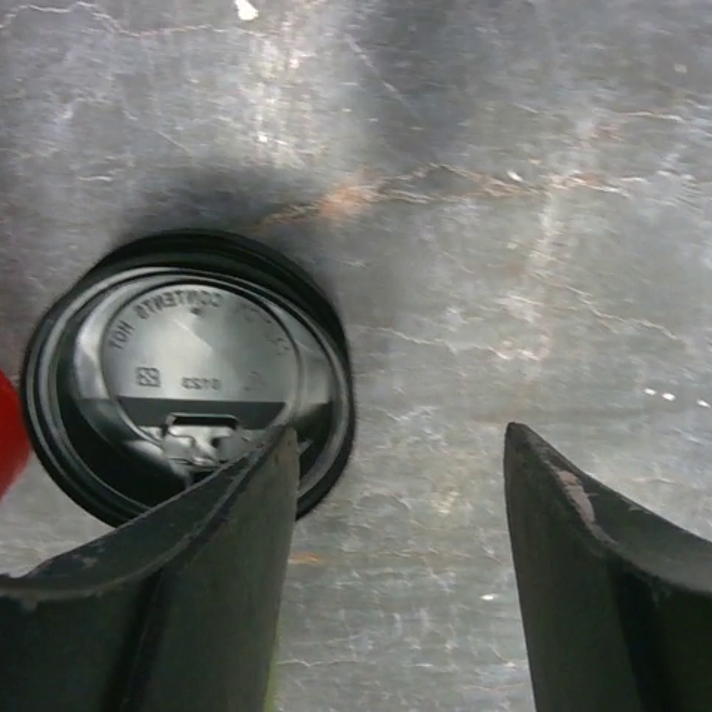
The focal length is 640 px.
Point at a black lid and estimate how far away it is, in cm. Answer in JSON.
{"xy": [168, 355], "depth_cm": 18.4}
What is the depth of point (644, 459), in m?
0.249
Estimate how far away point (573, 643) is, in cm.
8.3
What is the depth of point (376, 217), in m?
0.195
